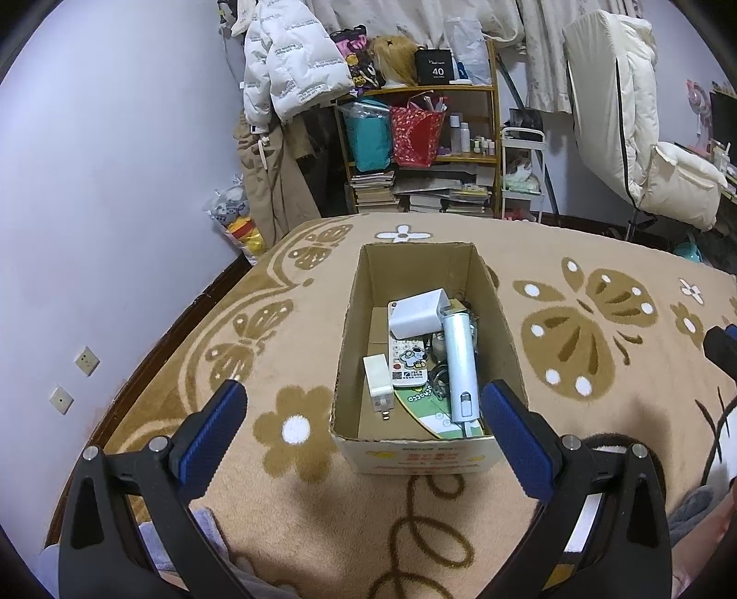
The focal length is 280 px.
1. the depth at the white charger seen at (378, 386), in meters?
Depth: 0.274 meters.
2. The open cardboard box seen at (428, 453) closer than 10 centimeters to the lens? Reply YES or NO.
NO
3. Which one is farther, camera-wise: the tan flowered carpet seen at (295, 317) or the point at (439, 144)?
That would be the point at (439, 144).
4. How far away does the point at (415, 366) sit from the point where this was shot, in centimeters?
Estimated at 30.3 centimeters.
